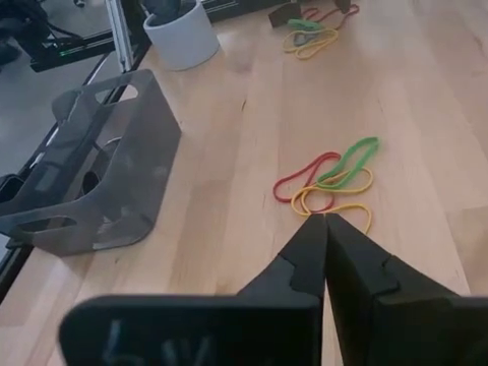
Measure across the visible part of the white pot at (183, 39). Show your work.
True span ≈ 9.2 cm
Edge pixels: (156, 48), (210, 24)
Span in the image = √((210 − 156)² + (48 − 24)²) = 59 px
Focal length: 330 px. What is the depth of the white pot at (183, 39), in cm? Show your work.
Depth = focal length × true span ÷ span in the image = 330 × 9.2 ÷ 59 = 51.5 cm
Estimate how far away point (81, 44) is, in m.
0.701
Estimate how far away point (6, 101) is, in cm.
322.0
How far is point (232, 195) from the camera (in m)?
0.325
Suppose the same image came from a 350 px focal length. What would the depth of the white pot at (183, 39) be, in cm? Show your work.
Depth = focal length × true span ÷ span in the image = 350 × 9.2 ÷ 59 = 54.6 cm
